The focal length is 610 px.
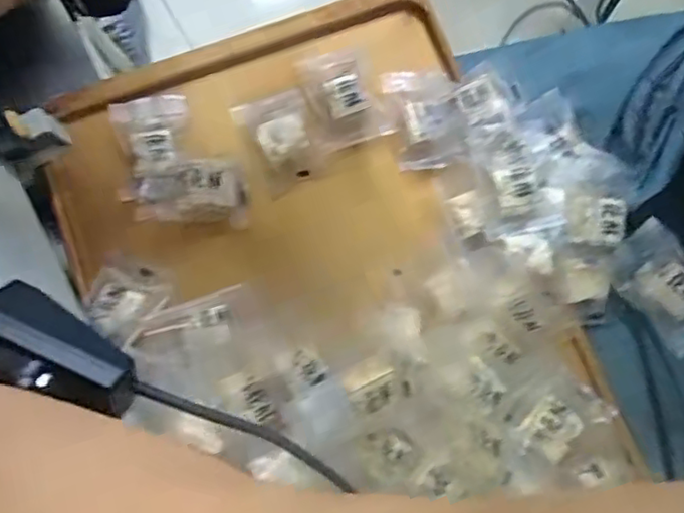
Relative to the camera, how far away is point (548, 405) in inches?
16.02

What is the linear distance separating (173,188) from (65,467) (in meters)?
0.26

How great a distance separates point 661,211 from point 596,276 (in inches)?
2.42

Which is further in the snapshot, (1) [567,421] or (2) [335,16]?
(2) [335,16]

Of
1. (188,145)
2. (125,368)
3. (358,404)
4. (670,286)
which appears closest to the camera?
(125,368)

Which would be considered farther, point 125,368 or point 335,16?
point 335,16

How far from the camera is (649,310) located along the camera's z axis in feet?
1.29

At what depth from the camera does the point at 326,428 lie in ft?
1.13

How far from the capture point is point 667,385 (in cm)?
40.9

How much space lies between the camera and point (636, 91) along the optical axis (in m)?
0.42

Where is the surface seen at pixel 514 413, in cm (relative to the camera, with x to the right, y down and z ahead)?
(11.4, 10.1, 41.0)

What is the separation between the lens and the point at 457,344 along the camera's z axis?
1.299 ft

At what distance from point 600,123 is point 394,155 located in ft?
0.49

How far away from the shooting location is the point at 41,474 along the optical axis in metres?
0.18

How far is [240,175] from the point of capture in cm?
43.2

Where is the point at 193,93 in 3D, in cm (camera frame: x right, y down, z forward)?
(-11.2, -12.3, 45.2)

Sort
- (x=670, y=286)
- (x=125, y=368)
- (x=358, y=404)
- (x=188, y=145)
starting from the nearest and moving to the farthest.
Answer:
(x=125, y=368) < (x=358, y=404) < (x=670, y=286) < (x=188, y=145)

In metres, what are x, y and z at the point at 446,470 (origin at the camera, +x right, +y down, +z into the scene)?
(0.063, 0.127, 0.380)

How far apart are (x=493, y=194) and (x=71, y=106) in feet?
1.03

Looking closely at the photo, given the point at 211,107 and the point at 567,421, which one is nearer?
the point at 567,421

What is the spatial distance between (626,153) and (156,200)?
1.089ft

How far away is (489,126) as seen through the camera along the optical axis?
421mm

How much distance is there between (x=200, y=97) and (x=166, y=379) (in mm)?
206
